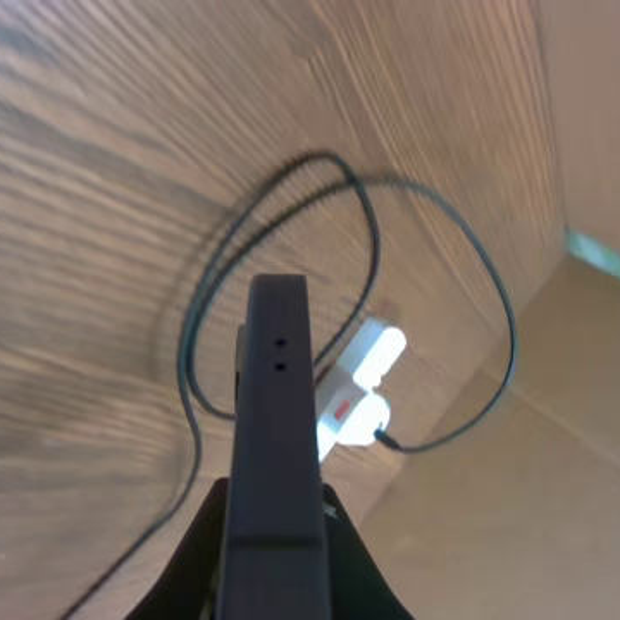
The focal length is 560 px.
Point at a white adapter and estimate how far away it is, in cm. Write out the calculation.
Pixel: (352, 407)
Edges: (344, 442), (371, 320)
Span in pixels = √((371 - 344)² + (442 - 320)²) = 125 px
Real span ≈ 11.0 cm
Depth = focal length · real span / span in pixels = 560 · 11.0 / 125 = 49.3 cm
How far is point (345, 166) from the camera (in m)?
0.367
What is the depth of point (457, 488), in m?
0.806
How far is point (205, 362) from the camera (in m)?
0.379
